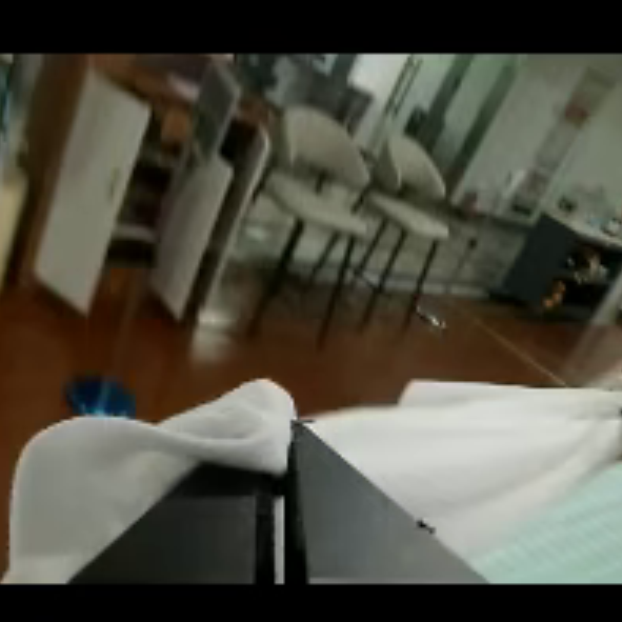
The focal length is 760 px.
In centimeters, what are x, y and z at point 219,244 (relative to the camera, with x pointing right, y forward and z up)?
(-30.2, 249.9, 21.8)

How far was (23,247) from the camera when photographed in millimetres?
2139

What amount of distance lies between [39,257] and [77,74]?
1.726 ft

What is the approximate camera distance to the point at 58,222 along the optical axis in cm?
210.6

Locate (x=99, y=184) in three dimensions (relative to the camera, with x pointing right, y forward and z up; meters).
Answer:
(-0.567, 2.028, 0.339)

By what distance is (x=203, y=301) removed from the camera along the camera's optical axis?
8.366 feet

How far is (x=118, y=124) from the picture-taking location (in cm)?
196.9

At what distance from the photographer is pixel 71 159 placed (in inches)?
80.39

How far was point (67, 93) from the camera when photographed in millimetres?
1993

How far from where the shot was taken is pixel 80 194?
2056 mm

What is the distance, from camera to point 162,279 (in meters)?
2.463

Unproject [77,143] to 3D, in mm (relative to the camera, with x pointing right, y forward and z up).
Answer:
(-625, 2025, 449)

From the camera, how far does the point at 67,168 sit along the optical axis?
205.2 cm
